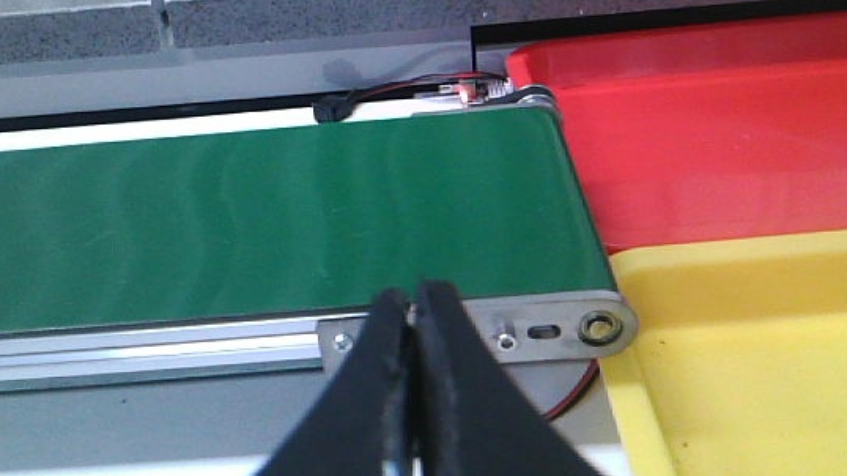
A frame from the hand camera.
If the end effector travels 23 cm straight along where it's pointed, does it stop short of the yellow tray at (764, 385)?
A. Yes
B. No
B. No
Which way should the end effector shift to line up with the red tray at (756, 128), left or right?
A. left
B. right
B. right
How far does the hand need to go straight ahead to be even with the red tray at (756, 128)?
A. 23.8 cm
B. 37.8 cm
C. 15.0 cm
B. 37.8 cm
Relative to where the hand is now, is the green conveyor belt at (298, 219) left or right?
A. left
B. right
A. left
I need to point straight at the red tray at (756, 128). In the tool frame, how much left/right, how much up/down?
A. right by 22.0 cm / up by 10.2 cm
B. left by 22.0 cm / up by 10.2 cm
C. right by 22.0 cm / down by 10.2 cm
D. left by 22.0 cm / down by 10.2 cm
C. right by 22.0 cm / down by 10.2 cm
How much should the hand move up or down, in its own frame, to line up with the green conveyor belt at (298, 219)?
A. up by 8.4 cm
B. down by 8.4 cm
B. down by 8.4 cm
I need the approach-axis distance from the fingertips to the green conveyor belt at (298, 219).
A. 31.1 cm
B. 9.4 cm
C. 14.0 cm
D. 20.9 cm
D. 20.9 cm
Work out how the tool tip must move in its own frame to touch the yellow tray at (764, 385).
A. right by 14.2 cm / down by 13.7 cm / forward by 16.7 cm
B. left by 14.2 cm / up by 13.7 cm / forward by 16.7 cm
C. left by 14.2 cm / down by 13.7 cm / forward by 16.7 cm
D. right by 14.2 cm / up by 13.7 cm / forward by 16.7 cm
A. right by 14.2 cm / down by 13.7 cm / forward by 16.7 cm
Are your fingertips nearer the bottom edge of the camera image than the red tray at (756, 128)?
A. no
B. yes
B. yes
